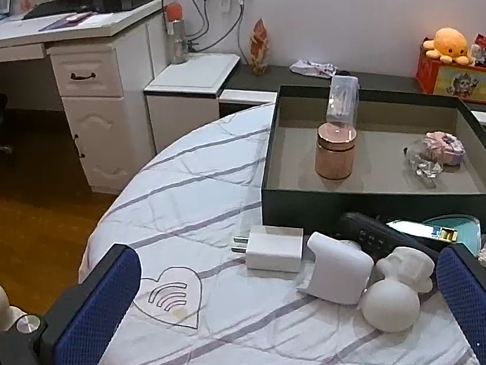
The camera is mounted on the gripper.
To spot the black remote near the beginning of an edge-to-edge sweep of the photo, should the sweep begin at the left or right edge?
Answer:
right
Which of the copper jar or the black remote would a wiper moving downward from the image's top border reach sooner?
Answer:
the copper jar
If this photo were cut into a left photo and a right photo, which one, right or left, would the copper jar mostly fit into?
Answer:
right
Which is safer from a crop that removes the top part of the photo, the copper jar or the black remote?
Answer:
the black remote
